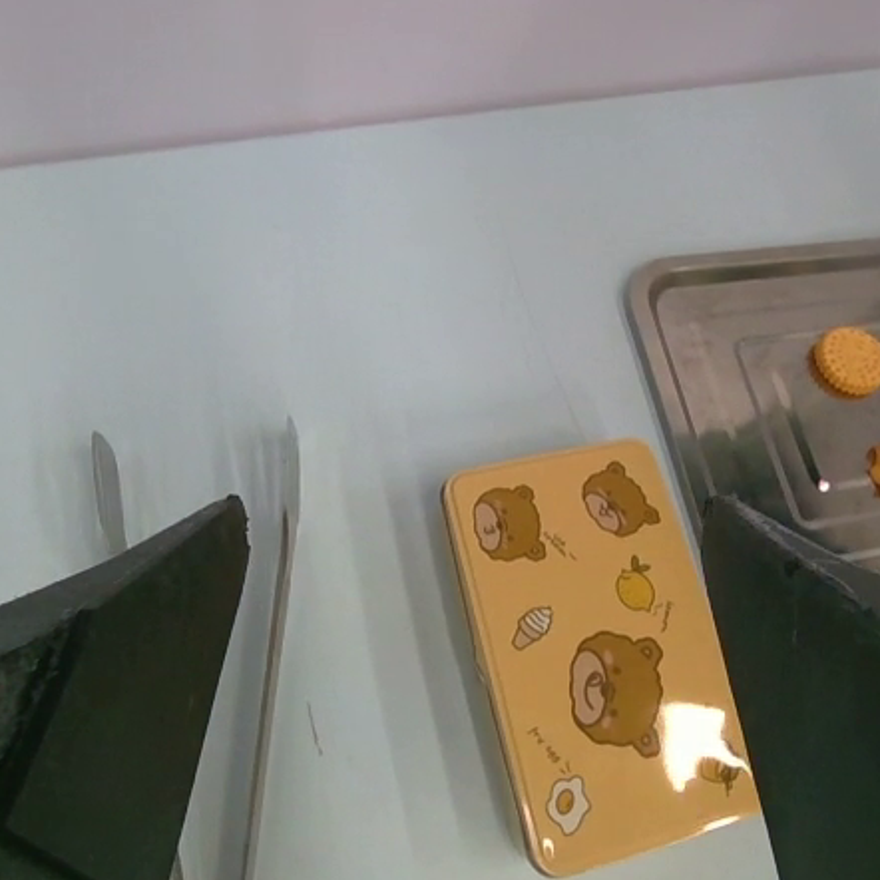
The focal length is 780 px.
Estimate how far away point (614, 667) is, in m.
0.366
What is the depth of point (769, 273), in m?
0.540
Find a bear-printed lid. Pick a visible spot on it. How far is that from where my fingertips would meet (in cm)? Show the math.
Where the fingertips would meet: at (471, 521), depth: about 14.9 cm
Bear-printed lid: at (600, 656), depth: about 36.7 cm
Ahead = object depth - fingertip depth = 36.7 - 14.9 = 21.8 cm
Right of the fingertips: about 5.8 cm
Down from the fingertips: about 9.0 cm
Straight-line distance = sqrt(ahead^2 + right^2 + down^2) = sqrt(21.8^2 + 5.8^2 + 9.0^2) = 24.3 cm
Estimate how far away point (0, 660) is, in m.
0.077
